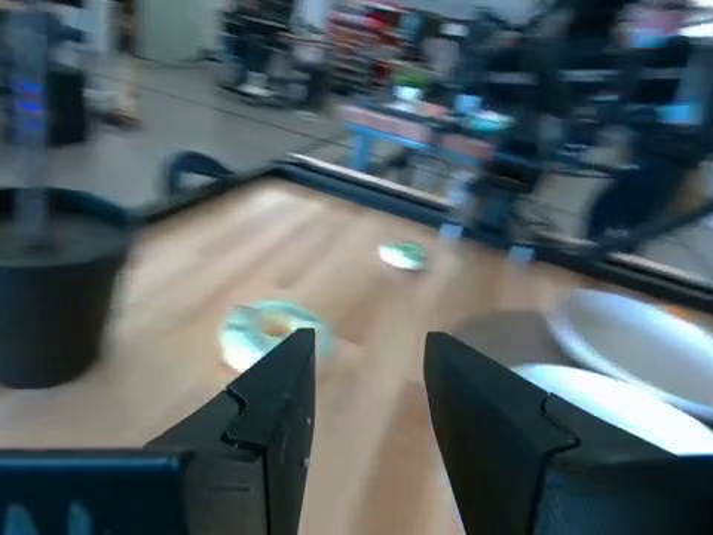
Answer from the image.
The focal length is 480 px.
(1) Tell me the distance from the viewpoint to pixel (x=609, y=259). Round it.
Solution: I'd say 75 centimetres.
(2) Could you figure out which of pixel (x=369, y=396) and pixel (x=134, y=124) is farther away?
Solution: That would be pixel (x=134, y=124).
(3) is pixel (x=486, y=418) closer than 10 centimetres to the camera
True or false?
Solution: true
(4) Pixel (x=412, y=290) further away than pixel (x=214, y=26)? True or false?
Solution: false
(5) Does the gap between the lens and pixel (x=317, y=112) exceed 200 centimetres? True or false?
Solution: true
